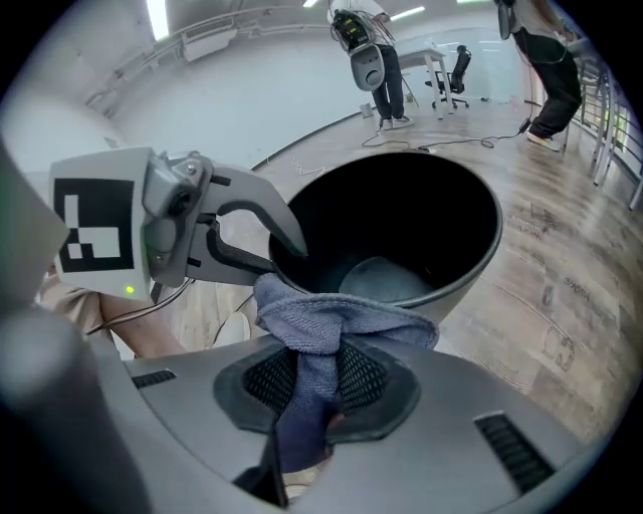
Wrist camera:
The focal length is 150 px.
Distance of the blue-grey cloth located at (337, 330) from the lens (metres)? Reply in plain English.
The blue-grey cloth located at (337, 330) is at a depth of 0.082 m.

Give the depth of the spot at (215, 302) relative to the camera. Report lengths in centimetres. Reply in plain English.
In camera coordinates, the spot at (215, 302) has a depth of 54.6 cm.

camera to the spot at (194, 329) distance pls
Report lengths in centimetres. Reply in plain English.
The spot at (194, 329) appears at a camera distance of 49.8 cm.

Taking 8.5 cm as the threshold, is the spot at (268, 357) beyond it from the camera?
No

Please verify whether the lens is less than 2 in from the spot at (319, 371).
No

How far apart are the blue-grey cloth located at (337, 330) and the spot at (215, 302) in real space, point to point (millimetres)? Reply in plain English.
The distance separating the blue-grey cloth located at (337, 330) and the spot at (215, 302) is roughly 664 mm.

